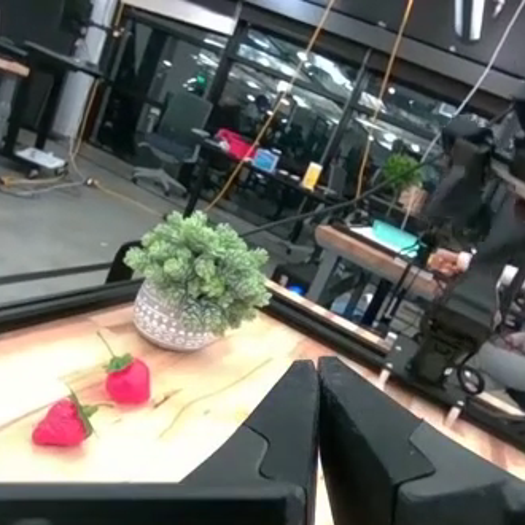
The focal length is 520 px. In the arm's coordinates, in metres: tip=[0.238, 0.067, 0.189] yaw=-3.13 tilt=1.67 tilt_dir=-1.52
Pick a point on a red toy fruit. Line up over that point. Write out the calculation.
Red toy fruit: at (64, 428)
Going straight down, the gripper lands: below the image
Gap right in the image ≈ -0.083 m
Gap up in the image ≈ 0.211 m
Image right, in the arm's axes = (cos(yaw), sin(yaw)) = (cos(-3.13), sin(-3.13)) = (-1.000, -0.012)
Image up, in the arm's axes = (-sin(yaw), cos(yaw)) = (0.012, -1.000)
Move = gap right * image right + gap up * image up = -0.083 * (-1.000, -0.012) + 0.211 * (0.012, -1.000) = (0.086, -0.210) m
Goal = tip + move = (0.238, 0.067) + (0.086, -0.210) = (0.324, -0.143) m
Distance to move = sqrt(0.086^2 + (-0.210)^2) = 0.227 m
Lined up to begin with (within 0.02 m)? 0.227 >= 0.02, so no
